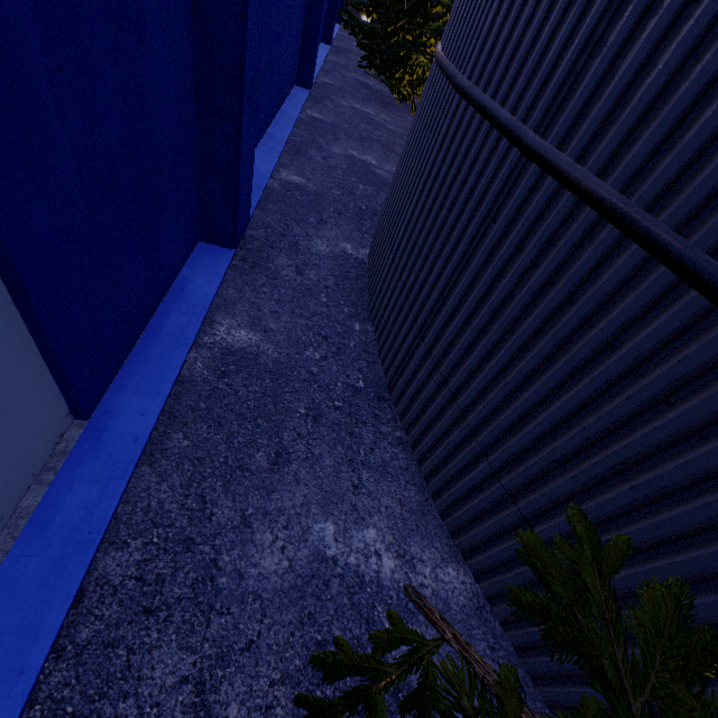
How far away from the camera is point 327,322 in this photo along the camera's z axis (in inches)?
191

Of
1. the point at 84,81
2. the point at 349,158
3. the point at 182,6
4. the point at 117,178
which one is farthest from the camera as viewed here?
the point at 349,158

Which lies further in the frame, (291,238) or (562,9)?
(291,238)

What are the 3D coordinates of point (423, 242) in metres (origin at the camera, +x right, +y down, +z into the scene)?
(0.68, -1.22, 3.78)

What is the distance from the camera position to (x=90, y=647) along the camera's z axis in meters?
2.25

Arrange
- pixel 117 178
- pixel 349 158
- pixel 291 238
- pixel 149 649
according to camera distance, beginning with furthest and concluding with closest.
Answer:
pixel 349 158
pixel 291 238
pixel 117 178
pixel 149 649

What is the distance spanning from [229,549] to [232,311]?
2.73 m

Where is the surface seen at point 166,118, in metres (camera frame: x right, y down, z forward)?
(-1.78, -2.23, 3.33)

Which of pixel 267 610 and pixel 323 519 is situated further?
pixel 323 519

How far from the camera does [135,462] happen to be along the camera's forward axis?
2980mm

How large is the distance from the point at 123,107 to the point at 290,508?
11.1ft

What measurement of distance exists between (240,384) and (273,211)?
3814mm

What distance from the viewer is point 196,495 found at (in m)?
3.00

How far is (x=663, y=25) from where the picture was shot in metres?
1.70

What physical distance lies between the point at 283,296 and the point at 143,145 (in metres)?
2.27

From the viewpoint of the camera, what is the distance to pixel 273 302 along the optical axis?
480 cm

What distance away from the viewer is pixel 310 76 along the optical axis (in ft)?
38.4

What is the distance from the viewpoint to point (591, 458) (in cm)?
214

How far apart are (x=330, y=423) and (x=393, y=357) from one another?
1.11 m

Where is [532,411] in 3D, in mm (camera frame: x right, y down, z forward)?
(1190, 358, 2465)

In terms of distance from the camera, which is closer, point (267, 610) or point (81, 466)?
point (267, 610)

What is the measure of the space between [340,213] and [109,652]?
6.77 meters

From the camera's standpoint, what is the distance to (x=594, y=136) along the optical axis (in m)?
2.01
